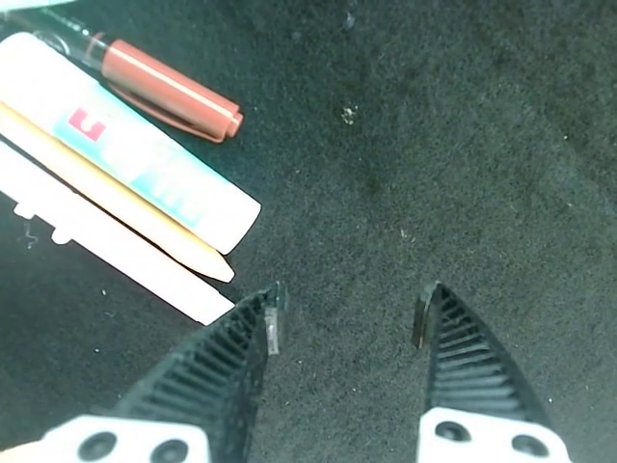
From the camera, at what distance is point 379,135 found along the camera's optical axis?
0.564 feet

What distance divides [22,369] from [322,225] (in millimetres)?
135

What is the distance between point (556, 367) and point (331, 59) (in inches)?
6.87

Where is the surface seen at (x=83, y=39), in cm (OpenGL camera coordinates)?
(-7.4, 6.2, -14.7)

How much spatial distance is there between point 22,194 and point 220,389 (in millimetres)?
117

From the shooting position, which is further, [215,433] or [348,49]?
[348,49]

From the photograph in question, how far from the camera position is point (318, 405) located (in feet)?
0.65

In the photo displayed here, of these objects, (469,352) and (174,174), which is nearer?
(469,352)

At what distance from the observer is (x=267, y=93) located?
0.16 m

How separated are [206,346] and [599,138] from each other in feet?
0.59

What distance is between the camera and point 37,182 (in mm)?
158

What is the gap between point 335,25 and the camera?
0.16 m

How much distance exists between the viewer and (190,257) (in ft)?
0.54

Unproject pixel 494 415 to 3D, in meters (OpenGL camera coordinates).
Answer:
(0.035, -0.035, -0.081)

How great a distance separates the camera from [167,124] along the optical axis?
0.16 meters

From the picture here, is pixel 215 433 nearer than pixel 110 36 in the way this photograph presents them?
Yes

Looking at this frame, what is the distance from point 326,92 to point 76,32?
0.289ft

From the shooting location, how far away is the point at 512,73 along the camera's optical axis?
0.17 m

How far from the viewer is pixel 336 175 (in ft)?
0.57

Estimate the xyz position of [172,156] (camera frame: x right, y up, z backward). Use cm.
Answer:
(-4.5, 2.3, -14.9)

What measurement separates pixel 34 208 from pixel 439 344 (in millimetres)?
147
